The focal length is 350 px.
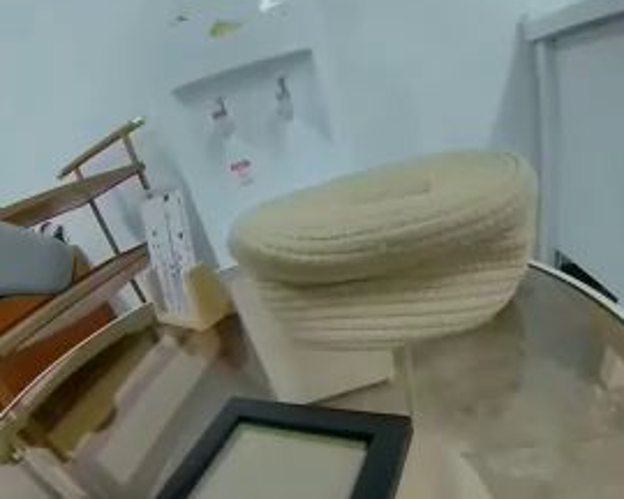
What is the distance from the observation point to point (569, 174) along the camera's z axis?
0.792 metres

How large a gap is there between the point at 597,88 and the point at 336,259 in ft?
2.549

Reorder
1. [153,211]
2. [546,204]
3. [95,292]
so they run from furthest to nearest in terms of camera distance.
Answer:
[546,204]
[95,292]
[153,211]

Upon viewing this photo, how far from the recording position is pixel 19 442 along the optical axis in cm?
28.3

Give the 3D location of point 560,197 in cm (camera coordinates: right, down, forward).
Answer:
(65.4, -17.5, 85.4)

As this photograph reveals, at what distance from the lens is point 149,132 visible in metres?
1.093

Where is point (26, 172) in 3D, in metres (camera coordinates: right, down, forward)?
(-1.090, -0.366, 1.218)

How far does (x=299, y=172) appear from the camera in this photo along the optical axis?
673 millimetres

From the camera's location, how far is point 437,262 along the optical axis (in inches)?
8.08

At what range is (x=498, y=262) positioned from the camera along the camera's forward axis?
0.216 meters

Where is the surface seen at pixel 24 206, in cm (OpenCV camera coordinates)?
(-56.5, -11.9, 62.0)

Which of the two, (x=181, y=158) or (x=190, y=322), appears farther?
(x=181, y=158)

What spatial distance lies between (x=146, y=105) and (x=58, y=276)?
113.4 cm

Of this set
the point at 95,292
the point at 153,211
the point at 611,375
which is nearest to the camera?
the point at 611,375

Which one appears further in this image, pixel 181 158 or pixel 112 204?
pixel 112 204

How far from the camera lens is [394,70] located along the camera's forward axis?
0.919m

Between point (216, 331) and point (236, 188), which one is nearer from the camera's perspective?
point (216, 331)

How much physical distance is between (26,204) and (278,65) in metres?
0.541

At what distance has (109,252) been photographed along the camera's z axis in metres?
1.240

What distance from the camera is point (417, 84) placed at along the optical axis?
91.9 cm

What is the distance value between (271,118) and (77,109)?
896 millimetres

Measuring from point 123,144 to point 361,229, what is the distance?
1126mm

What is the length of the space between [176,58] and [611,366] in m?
0.698
